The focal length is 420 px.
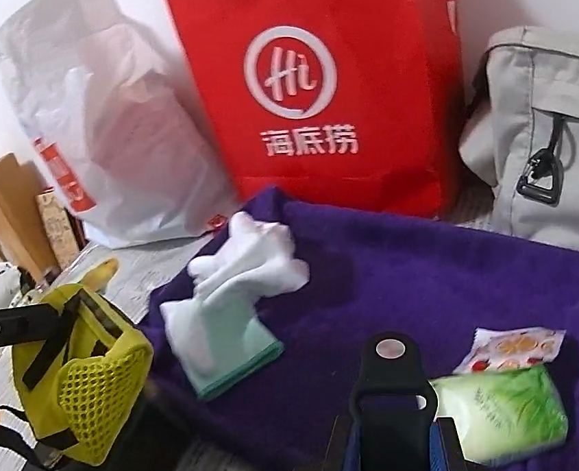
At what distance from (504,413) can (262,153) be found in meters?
0.317

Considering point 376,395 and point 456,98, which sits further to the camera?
point 456,98

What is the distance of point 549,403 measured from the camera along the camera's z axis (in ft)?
0.563

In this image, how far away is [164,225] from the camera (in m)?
0.459

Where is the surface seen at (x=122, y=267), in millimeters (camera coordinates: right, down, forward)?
(-204, 30, 486)

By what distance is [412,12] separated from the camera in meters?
0.264

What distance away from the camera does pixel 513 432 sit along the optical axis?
6.59 inches

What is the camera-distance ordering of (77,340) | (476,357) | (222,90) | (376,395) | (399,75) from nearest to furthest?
(376,395) → (77,340) → (476,357) → (399,75) → (222,90)

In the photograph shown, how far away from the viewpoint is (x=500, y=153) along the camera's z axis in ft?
0.947

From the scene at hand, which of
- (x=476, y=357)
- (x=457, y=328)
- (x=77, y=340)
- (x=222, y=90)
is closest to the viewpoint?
(x=77, y=340)

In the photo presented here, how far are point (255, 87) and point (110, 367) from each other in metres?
0.281

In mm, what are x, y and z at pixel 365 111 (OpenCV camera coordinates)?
(56, -101, 327)

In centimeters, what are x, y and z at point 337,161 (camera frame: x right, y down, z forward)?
(4.0, -6.6, 36.9)

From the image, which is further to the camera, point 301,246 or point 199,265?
point 301,246

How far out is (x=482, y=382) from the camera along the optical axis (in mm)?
198

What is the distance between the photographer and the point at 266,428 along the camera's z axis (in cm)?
25.2

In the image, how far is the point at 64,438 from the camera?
0.146 metres

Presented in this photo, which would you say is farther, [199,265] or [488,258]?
[199,265]

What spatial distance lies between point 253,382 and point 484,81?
303mm

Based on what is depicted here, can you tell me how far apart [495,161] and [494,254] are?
77 millimetres

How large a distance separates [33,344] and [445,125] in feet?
1.080

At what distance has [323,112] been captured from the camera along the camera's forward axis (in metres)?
0.346

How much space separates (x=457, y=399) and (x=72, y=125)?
41.5 cm
